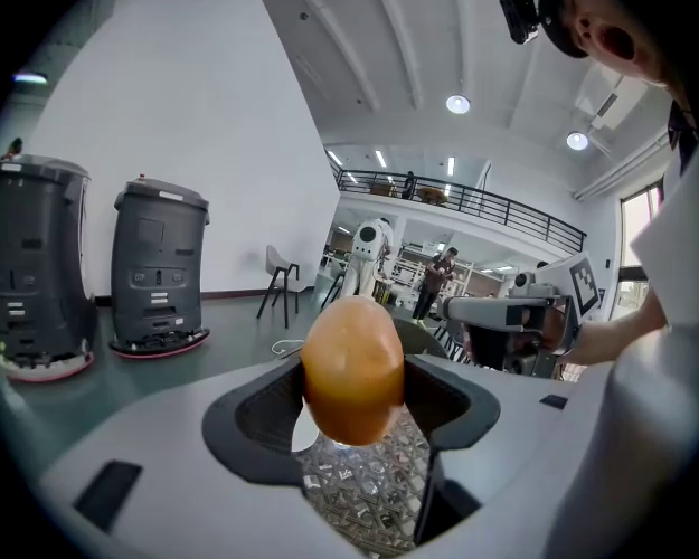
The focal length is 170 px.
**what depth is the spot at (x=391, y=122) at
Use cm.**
421.8 centimetres

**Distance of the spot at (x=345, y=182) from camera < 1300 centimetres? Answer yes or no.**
yes

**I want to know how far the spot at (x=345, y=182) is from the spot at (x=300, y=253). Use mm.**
4059 millimetres

